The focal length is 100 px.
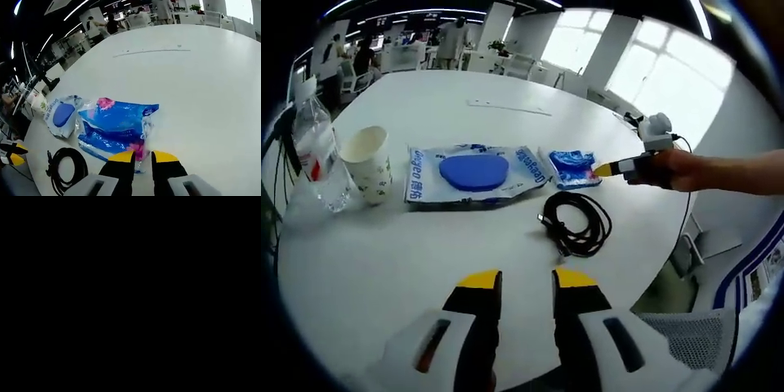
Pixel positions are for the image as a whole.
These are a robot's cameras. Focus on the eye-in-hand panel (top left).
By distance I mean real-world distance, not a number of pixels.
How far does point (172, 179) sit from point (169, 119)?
103 mm

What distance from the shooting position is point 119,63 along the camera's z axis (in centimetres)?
33.4

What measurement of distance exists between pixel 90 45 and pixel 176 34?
147.92 inches

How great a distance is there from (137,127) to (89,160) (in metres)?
0.109

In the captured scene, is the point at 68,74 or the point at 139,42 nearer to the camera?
the point at 139,42

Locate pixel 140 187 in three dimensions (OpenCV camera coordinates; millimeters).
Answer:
(9, 112, 92)

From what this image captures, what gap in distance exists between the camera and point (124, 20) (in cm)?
277.5

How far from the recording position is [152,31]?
0.545 metres

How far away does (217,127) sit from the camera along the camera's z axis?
0.103 meters

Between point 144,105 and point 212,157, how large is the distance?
0.449ft

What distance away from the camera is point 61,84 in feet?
1.498

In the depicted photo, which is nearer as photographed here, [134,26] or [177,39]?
[177,39]

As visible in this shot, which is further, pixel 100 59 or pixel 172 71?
pixel 100 59

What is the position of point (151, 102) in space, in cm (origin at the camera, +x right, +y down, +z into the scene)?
(3.8, 0.7, 17.8)

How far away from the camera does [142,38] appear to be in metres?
0.483

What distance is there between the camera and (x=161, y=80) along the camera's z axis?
0.207m

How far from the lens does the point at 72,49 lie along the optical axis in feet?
11.930
